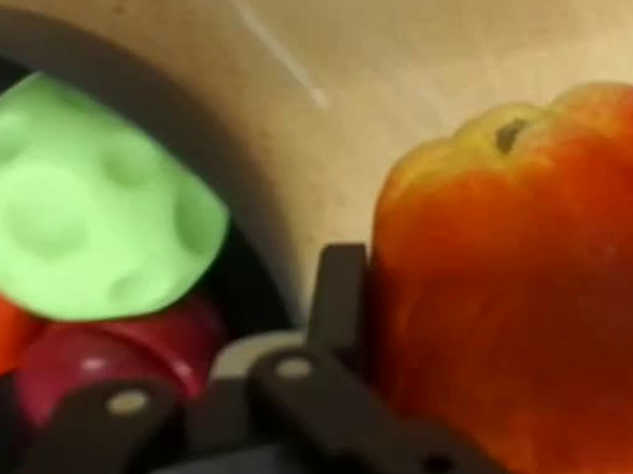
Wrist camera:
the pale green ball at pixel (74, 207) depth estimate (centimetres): 21.8
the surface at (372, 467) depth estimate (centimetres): 8.9
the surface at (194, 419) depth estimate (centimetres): 11.4
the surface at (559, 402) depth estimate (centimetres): 12.3
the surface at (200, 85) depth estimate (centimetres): 27.0
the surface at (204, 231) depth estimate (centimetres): 22.5
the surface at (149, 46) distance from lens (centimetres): 26.8
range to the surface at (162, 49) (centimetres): 26.7
